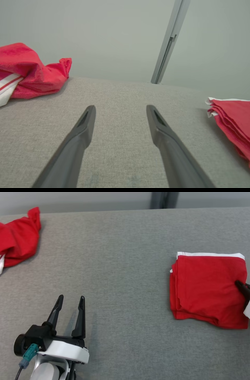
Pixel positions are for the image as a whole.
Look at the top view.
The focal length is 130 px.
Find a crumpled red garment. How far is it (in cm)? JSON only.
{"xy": [6, 72], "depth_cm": 21.8}
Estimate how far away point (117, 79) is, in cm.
69.7
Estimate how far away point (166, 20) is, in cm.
57.8
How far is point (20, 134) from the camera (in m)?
0.182
